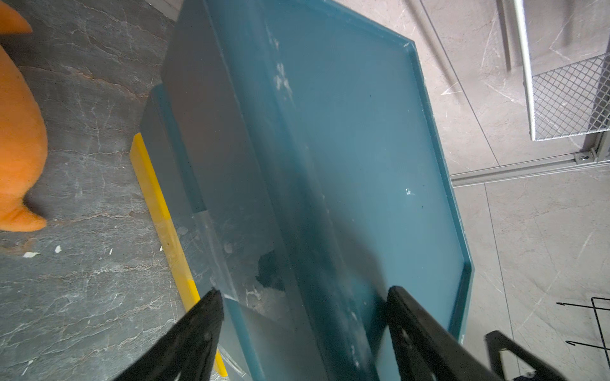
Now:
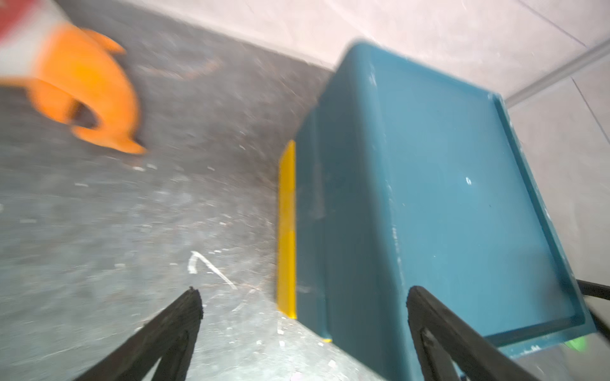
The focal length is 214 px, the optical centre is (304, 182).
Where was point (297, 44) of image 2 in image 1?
hidden
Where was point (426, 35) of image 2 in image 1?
hidden
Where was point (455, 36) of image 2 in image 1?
hidden
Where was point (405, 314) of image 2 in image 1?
moved
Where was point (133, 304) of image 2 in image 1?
out of view
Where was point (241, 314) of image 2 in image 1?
out of view
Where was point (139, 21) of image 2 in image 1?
out of view
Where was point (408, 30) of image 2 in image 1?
hidden
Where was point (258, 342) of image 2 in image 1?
out of view
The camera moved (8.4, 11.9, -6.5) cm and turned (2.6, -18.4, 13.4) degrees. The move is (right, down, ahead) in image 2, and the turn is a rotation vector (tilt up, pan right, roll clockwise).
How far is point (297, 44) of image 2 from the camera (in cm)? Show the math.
In image 1: hidden, so can't triangulate
Depth: about 47.4 cm
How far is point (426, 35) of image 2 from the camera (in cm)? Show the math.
In image 1: hidden, so can't triangulate
Depth: about 46.1 cm
